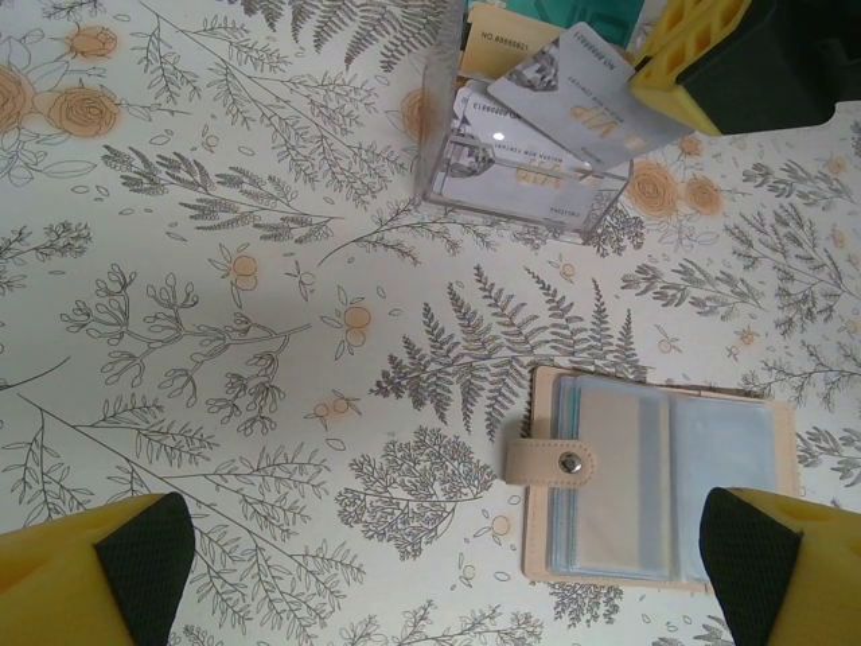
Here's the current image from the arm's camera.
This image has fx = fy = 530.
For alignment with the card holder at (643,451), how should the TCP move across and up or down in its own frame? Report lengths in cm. 10.5 centimetres to the right, 10.5 centimetres down
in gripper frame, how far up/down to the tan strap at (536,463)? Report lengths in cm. 9.1 centimetres down
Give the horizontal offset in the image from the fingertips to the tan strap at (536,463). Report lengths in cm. 4.4 centimetres to the right
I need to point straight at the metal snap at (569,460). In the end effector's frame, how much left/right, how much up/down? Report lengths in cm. 5.9 centimetres to the right, 8.8 centimetres down
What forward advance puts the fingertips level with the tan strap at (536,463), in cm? Around 11.9 centimetres
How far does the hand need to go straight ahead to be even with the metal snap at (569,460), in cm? Around 11.8 centimetres
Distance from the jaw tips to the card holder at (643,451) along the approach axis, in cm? Around 14.4 centimetres
